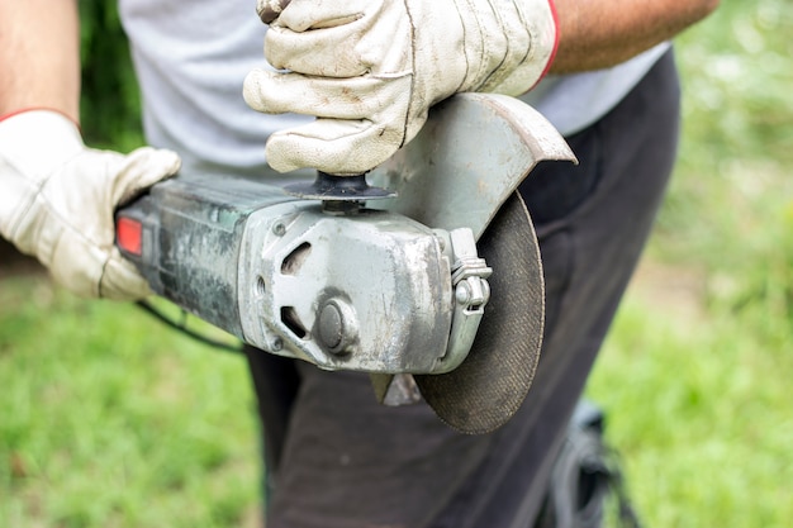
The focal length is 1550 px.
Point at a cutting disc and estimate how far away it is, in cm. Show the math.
Position in the image: (498, 332)
Edge pixels: (470, 433), (523, 203)
Size in the image = √((523 − 470)² + (433 − 203)²) = 236 px
True size ≈ 16.5 cm
Distance from the camera = focal length × true size ÷ size in the image = 1550 × 16.5 ÷ 236 = 108.4 cm
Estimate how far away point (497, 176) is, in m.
1.06
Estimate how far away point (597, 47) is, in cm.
121.5
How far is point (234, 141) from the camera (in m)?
1.39
